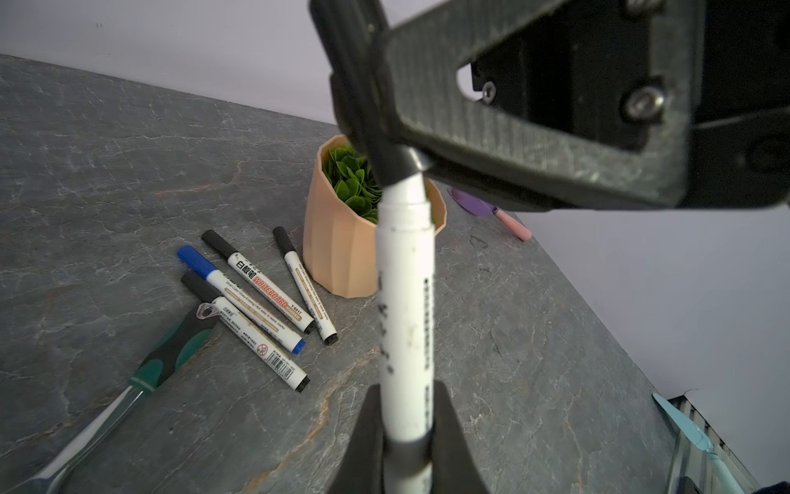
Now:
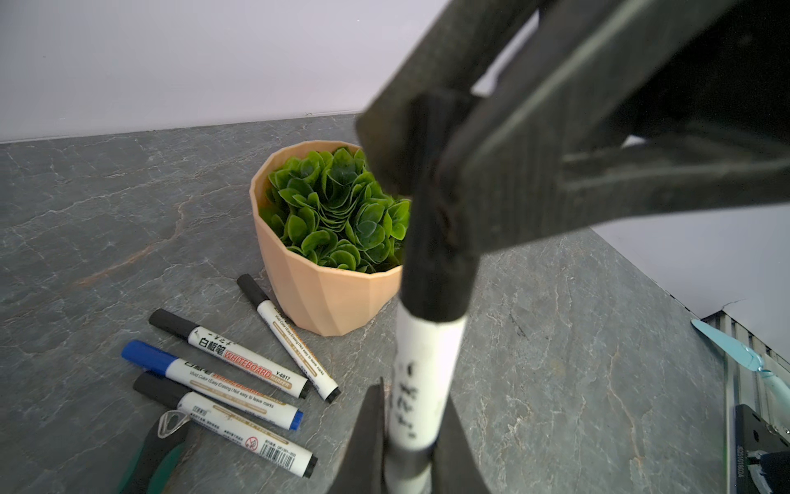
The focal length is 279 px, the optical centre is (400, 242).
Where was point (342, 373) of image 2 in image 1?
[341, 327]
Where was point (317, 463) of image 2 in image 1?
[309, 384]
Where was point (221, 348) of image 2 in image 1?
[253, 273]
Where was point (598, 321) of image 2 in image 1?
[566, 364]
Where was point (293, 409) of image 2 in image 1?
[298, 337]
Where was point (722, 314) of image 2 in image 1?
[684, 399]
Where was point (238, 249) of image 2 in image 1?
[277, 208]
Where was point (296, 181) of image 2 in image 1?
[349, 159]
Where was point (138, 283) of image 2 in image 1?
[197, 208]
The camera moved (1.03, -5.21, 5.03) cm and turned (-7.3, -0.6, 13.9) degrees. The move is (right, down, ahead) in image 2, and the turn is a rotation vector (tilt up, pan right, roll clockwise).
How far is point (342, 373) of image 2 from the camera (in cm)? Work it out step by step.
Match in image 1: (341, 327)
Lens distortion: small, but non-square pixels can throw off triangulation
Depth by eye ≈ 25.0 cm
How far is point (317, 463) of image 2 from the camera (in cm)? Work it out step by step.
Match in image 1: (309, 384)
Lens distortion: small, but non-square pixels can throw off triangulation
Depth by eye ≈ 20.7 cm
